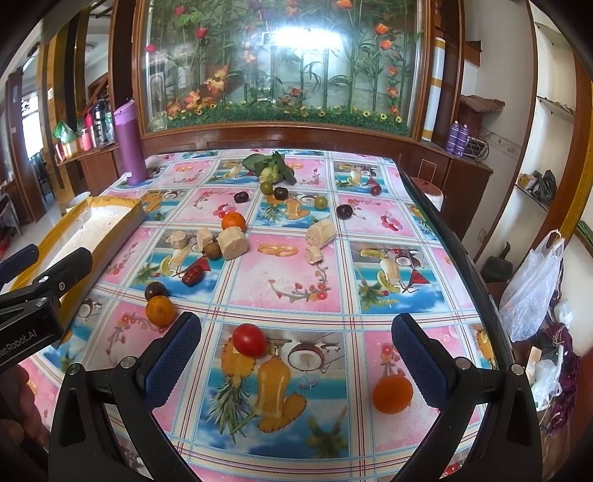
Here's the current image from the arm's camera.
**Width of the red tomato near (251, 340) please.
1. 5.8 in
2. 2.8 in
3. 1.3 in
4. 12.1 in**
3.

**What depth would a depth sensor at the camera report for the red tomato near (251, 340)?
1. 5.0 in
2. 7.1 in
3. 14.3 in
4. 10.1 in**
2.

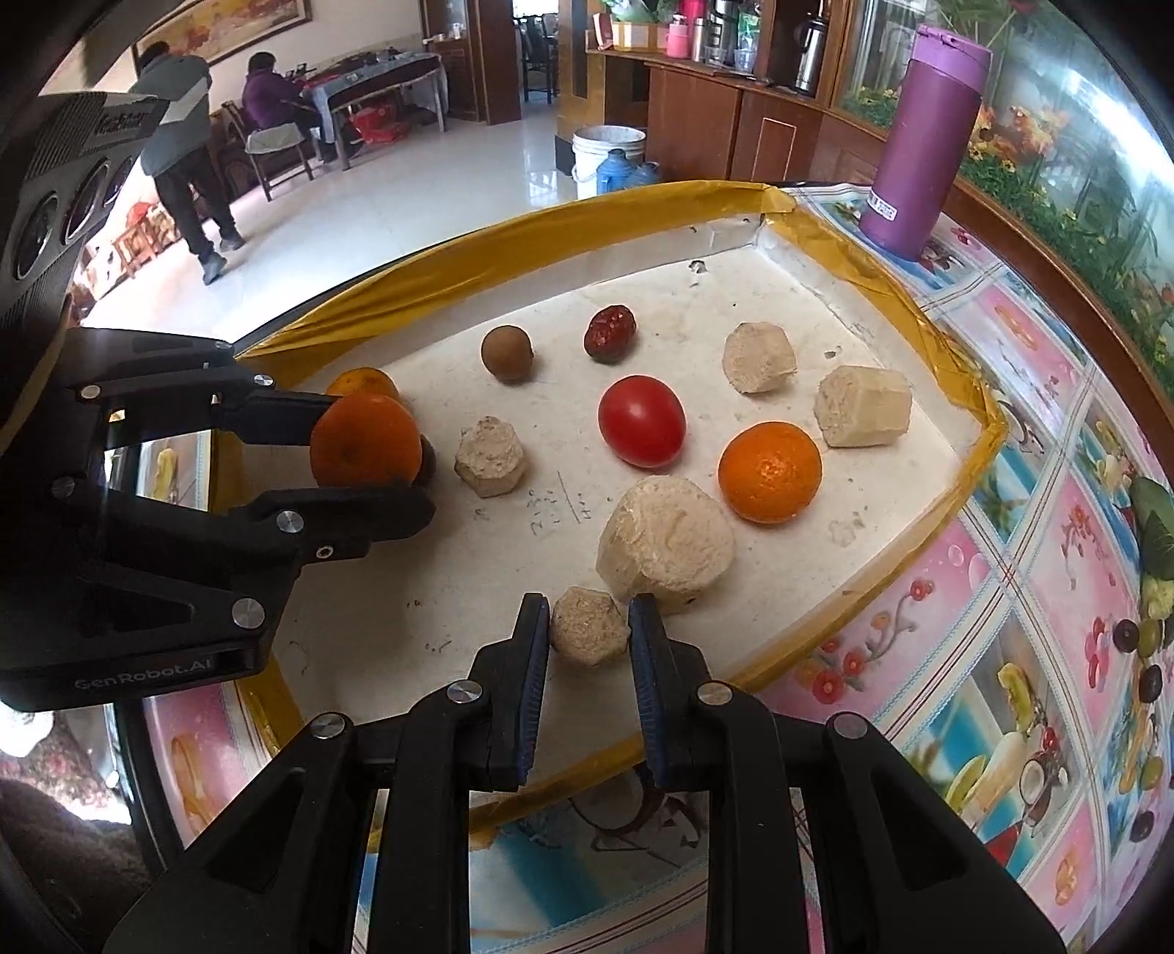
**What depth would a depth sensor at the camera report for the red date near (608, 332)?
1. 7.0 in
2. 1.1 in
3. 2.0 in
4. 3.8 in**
1.

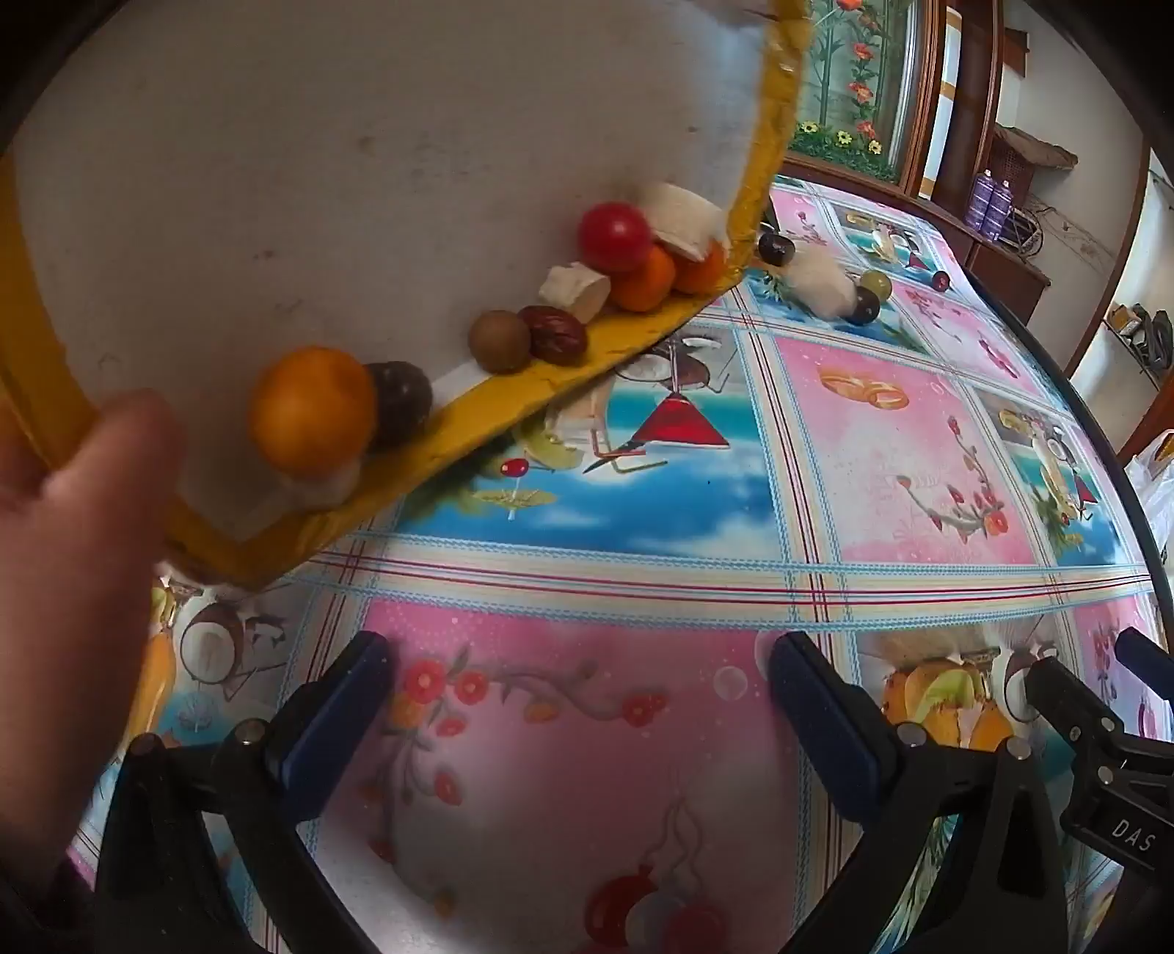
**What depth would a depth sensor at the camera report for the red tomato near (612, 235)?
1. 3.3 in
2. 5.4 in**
2.

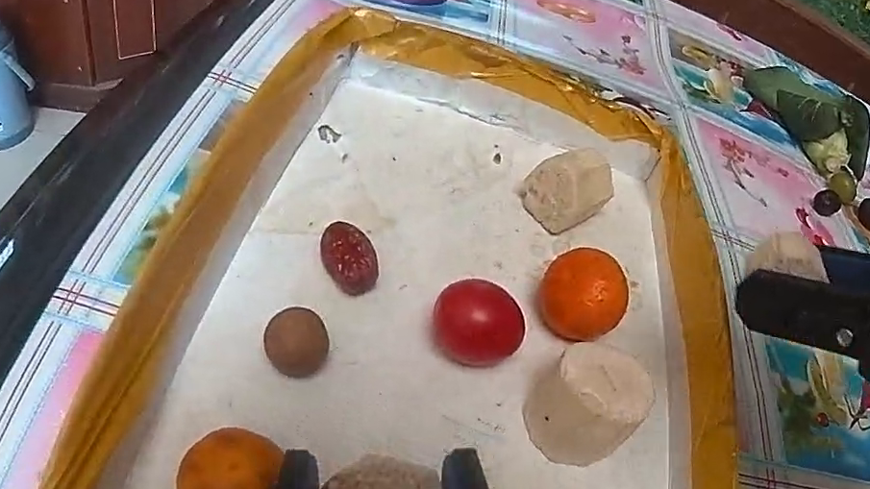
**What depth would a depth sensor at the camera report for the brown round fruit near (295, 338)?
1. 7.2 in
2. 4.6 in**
1.

